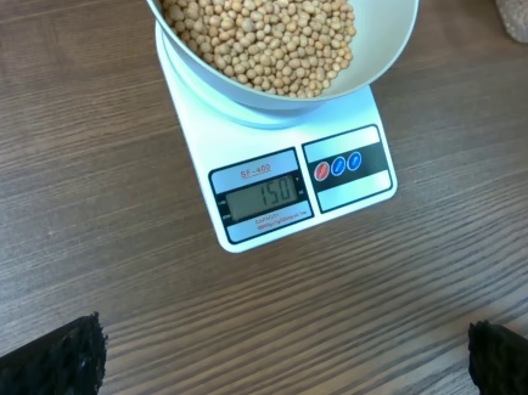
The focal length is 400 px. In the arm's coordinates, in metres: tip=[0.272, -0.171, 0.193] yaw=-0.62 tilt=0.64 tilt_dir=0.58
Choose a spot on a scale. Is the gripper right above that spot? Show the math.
Scale: at (293, 165)
Where the gripper would land: (224, 282)
Gap right in the picture ≈ 0.047 m
Gap up in the picture ≈ 0.088 m
Picture right, in the arm's axes = (cos(yaw), sin(yaw)) = (cos(-0.62), sin(-0.62)) = (0.814, -0.581)
Picture up, in the arm's axes = (-sin(yaw), cos(yaw)) = (0.581, 0.814)
Move = gap right × picture right + gap up × picture up = 0.047 × (0.814, -0.581) + 0.088 × (0.581, 0.814) = (0.089, 0.044) m
Goal = tip + move = (0.272, -0.171) + (0.089, 0.044) = (0.361, -0.127) m
Distance to move = √(0.089² + 0.044²) = 0.099 m
Lined up (within 0.02 m)? 0.099 ≥ 0.02, so no
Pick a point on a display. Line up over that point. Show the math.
Display: at (269, 195)
Where the gripper would land: (224, 282)
Gap right in the picture ≈ 0.030 m
Gap up in the picture ≈ 0.065 m
Picture right, in the arm's axes = (cos(yaw), sin(yaw)) = (cos(-0.62), sin(-0.62)) = (0.814, -0.581)
Picture up, in the arm's axes = (-sin(yaw), cos(yaw)) = (0.581, 0.814)
Move = gap right × picture right + gap up × picture up = 0.030 × (0.814, -0.581) + 0.065 × (0.581, 0.814) = (0.062, 0.035) m
Goal = tip + move = (0.272, -0.171) + (0.062, 0.035) = (0.334, -0.136) m
Distance to move = √(0.062² + 0.035²) = 0.071 m
Lined up before moving (within 0.02 m)? 0.071 ≥ 0.02, so no
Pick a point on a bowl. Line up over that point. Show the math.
Bowl: at (386, 1)
Where the gripper would land: (224, 282)
Gap right in the picture ≈ 0.096 m
Gap up in the picture ≈ 0.191 m
Picture right, in the arm's axes = (cos(yaw), sin(yaw)) = (cos(-0.62), sin(-0.62)) = (0.814, -0.581)
Picture up, in the arm's axes = (-sin(yaw), cos(yaw)) = (0.581, 0.814)
Move = gap right × picture right + gap up × picture up = 0.096 × (0.814, -0.581) + 0.191 × (0.581, 0.814) = (0.189, 0.100) m
Goal = tip + move = (0.272, -0.171) + (0.189, 0.100) = (0.461, -0.071) m
Distance to move = √(0.189² + 0.100²) = 0.214 m
Lined up before moving (within 0.02 m)? 0.214 ≥ 0.02, so no
